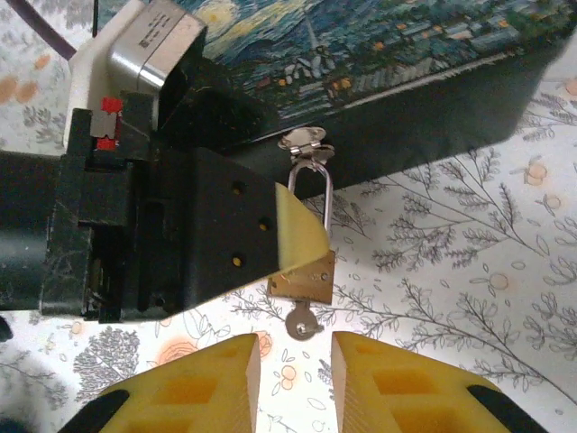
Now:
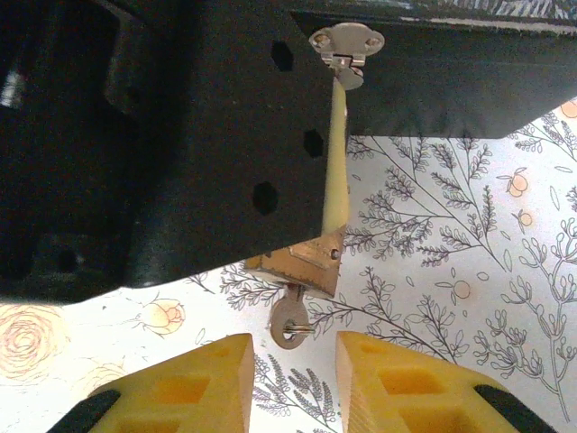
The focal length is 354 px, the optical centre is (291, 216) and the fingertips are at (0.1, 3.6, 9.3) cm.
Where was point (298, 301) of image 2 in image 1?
[306, 311]
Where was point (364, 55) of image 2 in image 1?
[318, 140]
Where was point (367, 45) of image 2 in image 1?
[315, 135]
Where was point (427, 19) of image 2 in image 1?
[343, 107]
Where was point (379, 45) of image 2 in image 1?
[322, 132]
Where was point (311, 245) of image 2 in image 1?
[300, 274]
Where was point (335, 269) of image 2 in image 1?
[329, 286]
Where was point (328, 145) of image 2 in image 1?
[277, 221]
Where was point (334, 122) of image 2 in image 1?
[278, 207]
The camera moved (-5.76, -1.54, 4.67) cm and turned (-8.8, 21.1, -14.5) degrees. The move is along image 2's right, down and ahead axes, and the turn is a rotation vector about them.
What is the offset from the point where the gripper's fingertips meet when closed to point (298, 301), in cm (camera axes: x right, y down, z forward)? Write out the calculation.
In image 1: (306, 311)
Lens distortion: small
Corrected for the turn = (306, 311) rotated by (8.8, -21.1, 14.5) degrees = (155, 243)
Parallax in x = 155 - 298 = -143 px
Pixels from centre = 155 - 291 = -136 px
Depth = (focal length * move right - pixels from centre * move ahead) / parallax = (354 * (-5.76) - (-136) * 4.67) / (-143) = (-2039.04 - (-635.12)) / (-143) = -1403.92 / (-143) = 9.8 cm
Right of the camera = (x - centre x) * depth / focal length = (298 - 291) * 9.8 / 354 = 0.2 cm
Down from the camera = (y - centre y) * depth / focal length = (301 - 216) * 9.8 / 354 = 2.4 cm
Offset = (right, down, depth) - fingertips = (0.2, 2.4, 9.8) - (0.1, 3.6, 9.3) = (0.1, -1.2, 0.5) cm
Between the fingers? maybe
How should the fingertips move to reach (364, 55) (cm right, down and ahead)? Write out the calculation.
In image 1: (318, 140)
Lens distortion: small
Corrected for the turn = (318, 140) rotated by (8.8, -21.1, 14.5) degrees = (211, 70)
Parallax in x = 211 - 364 = -153 px
Pixels from centre = 211 - 291 = -80 px
Depth = (focal length * move right - pixels from centre * move ahead) / parallax = (354 * (-5.76) - (-80) * 4.67) / (-153) = (-2039.04 - (-373.6)) / (-153) = -1665.44 / (-153) = 10.9 cm
Right of the camera = (x - centre x) * depth / focal length = (364 - 291) * 10.9 / 354 = 2.2 cm
Down from the camera = (y - centre y) * depth / focal length = (55 - 216) * 10.9 / 354 = -5.0 cm
Offset = (right, down, depth) - fingertips = (2.2, -5.0, 10.9) - (0.1, 3.6, 9.3) = (2.1, -8.6, 1.6) cm
Between the fingers? no
